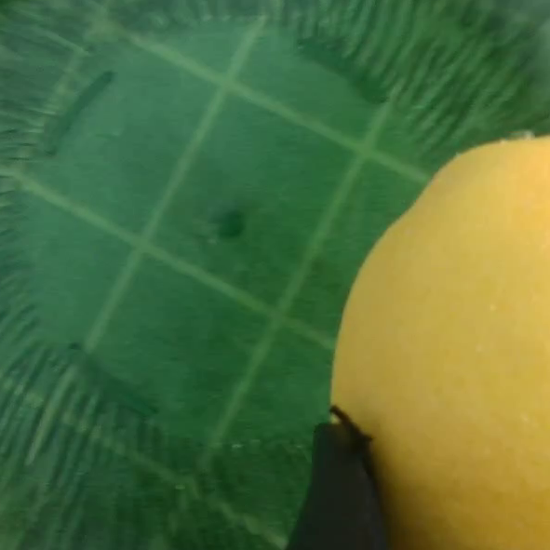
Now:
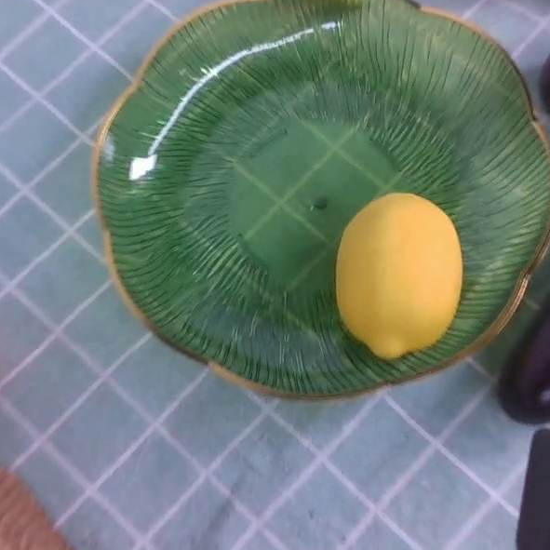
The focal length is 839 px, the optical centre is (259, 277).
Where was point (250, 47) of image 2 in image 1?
out of view
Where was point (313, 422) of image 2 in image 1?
out of view
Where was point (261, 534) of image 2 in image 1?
out of view
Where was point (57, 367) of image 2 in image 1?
out of view
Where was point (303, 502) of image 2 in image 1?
out of view
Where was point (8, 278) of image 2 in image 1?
out of view
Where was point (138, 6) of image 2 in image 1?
out of view
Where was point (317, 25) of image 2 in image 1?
out of view
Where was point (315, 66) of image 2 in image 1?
out of view
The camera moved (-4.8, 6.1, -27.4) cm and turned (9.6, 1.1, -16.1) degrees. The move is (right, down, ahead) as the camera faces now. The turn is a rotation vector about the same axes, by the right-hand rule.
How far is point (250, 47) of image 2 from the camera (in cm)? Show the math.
Same point in image 1: out of view, so can't triangulate
Depth by eye ≈ 48.8 cm
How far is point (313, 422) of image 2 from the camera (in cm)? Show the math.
Same point in image 1: out of view, so can't triangulate
Depth by eye ≈ 44.8 cm
